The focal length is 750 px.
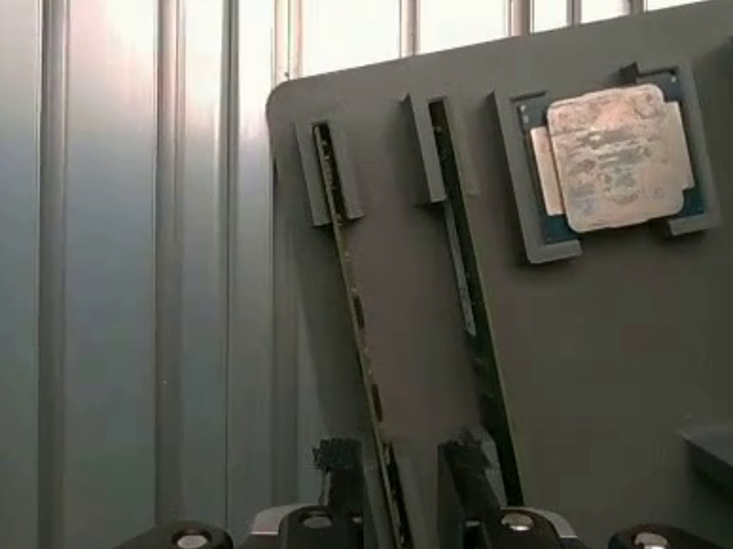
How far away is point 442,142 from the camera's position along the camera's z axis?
22.7cm

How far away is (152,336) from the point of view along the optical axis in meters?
0.253

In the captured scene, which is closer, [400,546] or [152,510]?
[400,546]

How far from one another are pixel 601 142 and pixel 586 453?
0.338ft

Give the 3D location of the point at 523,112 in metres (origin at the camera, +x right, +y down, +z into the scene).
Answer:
(0.050, -0.052, 0.237)

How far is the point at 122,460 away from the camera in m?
0.255

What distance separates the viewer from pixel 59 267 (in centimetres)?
25.2

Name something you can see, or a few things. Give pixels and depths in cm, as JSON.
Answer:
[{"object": "ram", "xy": [360, 315], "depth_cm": 24.6}, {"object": "square silver processor", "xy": [614, 156], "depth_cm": 23.6}, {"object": "grey tray", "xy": [635, 373], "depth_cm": 25.5}]

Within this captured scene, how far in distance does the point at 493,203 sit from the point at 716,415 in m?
0.104

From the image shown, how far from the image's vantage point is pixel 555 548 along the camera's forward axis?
3.94 inches

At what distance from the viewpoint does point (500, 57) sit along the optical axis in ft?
0.809

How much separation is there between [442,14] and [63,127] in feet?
0.446

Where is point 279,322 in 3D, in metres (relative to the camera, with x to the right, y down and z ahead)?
(-0.030, 0.016, 0.255)

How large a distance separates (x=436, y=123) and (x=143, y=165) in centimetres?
10.0

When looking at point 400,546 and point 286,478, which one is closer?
point 400,546

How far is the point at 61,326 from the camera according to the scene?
253 millimetres

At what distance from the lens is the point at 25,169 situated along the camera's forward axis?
0.812 feet
